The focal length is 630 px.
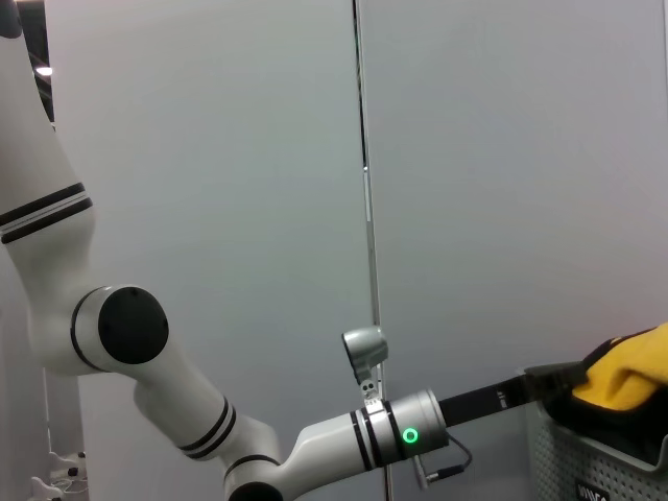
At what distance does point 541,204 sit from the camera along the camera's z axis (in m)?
0.809

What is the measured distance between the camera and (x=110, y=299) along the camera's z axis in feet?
1.529

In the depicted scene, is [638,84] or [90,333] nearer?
[90,333]

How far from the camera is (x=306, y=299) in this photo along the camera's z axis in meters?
0.819

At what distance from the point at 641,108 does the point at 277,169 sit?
1.545ft

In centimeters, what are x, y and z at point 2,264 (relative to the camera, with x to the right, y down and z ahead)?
(-150.1, 5.4, 283.3)

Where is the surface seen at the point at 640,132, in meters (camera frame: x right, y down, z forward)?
(0.380, -0.153, 0.811)

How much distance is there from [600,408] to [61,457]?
10.259 ft

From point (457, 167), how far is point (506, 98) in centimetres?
10.6

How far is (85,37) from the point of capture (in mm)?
825

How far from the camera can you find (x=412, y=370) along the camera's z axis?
81.2cm

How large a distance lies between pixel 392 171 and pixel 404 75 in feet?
0.404

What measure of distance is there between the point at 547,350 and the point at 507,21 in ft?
1.375

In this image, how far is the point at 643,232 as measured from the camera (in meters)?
0.811

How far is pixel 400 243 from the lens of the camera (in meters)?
0.815

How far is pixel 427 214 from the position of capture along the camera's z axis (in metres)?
0.814

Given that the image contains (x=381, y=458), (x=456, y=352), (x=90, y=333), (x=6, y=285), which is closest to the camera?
(x=90, y=333)

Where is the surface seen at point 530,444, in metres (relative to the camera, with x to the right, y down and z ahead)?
(0.216, 0.218, 0.725)

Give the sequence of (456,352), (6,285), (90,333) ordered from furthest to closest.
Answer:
(6,285), (456,352), (90,333)

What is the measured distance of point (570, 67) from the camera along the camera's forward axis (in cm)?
80.8

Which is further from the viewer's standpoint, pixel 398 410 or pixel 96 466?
pixel 96 466

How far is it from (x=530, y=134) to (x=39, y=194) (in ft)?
1.939

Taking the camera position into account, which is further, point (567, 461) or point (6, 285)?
point (6, 285)
